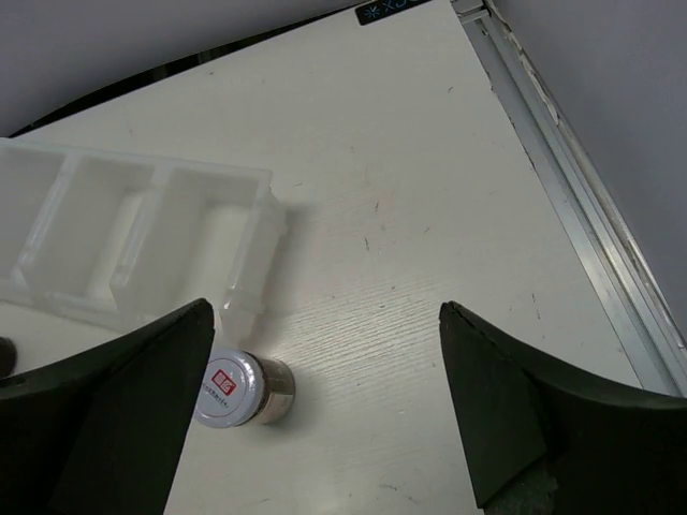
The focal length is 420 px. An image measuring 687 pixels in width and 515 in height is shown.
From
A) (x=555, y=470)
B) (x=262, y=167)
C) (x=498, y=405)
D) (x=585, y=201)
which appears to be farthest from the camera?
(x=262, y=167)

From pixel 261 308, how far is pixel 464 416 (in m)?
0.34

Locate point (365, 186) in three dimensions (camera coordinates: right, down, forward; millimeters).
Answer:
(24, -86, 464)

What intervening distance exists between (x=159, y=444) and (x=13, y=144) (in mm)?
543

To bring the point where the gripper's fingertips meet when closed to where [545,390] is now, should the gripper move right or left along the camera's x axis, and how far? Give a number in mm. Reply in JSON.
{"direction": "right", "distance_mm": 42}

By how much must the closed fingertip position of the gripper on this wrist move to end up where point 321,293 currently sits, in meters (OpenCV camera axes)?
(-0.017, 0.014, 0.286)

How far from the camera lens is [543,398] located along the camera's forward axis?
0.239 ft

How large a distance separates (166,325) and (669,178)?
0.41 meters

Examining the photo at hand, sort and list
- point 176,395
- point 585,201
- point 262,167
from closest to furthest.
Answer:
point 176,395 < point 585,201 < point 262,167

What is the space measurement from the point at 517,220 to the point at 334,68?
0.966 feet

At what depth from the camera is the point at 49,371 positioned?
85 mm

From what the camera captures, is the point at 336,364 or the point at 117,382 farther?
the point at 336,364

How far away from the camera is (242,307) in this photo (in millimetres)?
399

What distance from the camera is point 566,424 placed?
0.215ft

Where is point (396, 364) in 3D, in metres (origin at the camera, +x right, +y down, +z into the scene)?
(0.050, 0.095, 0.398)

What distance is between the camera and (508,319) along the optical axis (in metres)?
0.39

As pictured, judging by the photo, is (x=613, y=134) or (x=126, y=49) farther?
(x=126, y=49)

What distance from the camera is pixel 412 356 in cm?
39.7

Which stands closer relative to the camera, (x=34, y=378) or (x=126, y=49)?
(x=34, y=378)

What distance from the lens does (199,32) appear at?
0.57 meters

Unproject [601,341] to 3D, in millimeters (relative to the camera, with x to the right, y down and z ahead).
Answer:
(228, 69, 369)

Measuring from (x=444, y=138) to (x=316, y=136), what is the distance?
149 millimetres

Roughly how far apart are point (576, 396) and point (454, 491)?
0.34 metres

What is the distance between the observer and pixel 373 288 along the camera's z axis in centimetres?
42.6

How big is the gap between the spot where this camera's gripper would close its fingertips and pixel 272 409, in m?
0.25

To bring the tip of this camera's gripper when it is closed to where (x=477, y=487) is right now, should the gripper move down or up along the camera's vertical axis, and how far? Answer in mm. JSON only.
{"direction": "down", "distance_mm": 42}

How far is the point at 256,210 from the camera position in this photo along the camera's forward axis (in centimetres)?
39.3
